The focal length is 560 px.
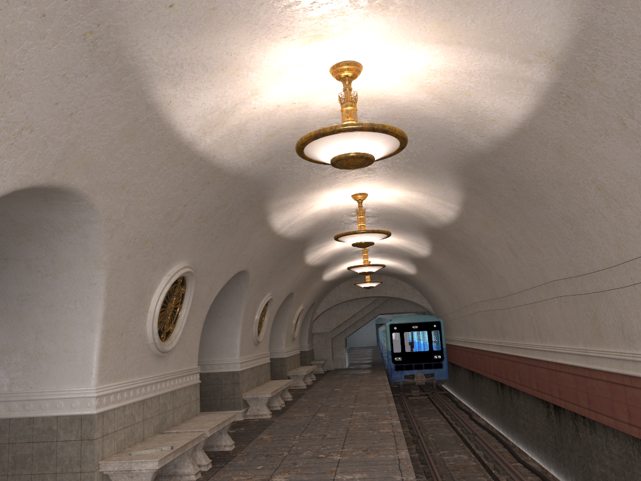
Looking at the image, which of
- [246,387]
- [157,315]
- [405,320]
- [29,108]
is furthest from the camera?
[405,320]

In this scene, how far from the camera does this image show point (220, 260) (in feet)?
28.1

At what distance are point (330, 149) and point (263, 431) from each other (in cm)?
655

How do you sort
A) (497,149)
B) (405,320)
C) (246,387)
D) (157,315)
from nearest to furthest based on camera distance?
(497,149) → (157,315) → (246,387) → (405,320)

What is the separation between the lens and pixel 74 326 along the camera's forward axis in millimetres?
5599

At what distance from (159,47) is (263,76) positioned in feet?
3.95

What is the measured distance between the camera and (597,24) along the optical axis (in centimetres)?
362

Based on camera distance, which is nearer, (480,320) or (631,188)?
(631,188)

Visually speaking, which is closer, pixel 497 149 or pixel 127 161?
pixel 127 161

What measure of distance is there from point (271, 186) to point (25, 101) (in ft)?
14.9

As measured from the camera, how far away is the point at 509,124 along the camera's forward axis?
556cm

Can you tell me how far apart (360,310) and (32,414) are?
20.5 meters

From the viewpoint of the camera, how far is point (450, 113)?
5.88 m

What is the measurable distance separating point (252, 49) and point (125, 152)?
4.47ft

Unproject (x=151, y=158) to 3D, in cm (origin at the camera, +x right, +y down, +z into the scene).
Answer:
(-153, -75, 504)

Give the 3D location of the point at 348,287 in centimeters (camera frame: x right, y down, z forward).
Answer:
(123, 201, 2398)

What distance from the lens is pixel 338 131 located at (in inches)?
179

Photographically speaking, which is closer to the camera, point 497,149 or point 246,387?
point 497,149

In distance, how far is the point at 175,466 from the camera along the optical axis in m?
6.64

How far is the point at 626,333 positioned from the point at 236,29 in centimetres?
517

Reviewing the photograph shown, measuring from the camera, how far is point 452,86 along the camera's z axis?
5.26 m

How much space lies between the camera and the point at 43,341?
18.4 feet

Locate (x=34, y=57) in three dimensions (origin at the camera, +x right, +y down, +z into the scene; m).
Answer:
(-1.67, -1.07, 3.25)
